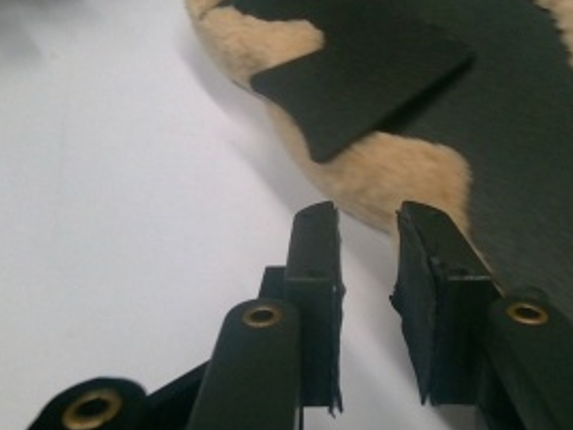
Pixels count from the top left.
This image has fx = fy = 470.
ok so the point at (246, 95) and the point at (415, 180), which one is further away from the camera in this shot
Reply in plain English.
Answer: Of the point at (246, 95) and the point at (415, 180), the camera is farther from the point at (246, 95).
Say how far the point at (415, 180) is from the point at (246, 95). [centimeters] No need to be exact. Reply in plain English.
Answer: The point at (246, 95) lies at a distance from the point at (415, 180) of about 11 centimeters.
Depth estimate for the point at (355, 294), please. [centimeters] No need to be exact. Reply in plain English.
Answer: The scene depth at the point at (355, 294) is 15 centimeters.
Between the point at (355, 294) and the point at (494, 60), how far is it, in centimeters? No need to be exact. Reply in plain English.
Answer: Between the point at (494, 60) and the point at (355, 294), the distance is 10 centimeters.
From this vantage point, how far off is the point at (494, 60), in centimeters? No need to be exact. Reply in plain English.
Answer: From the viewpoint of this photo, the point at (494, 60) is 16 centimeters away.
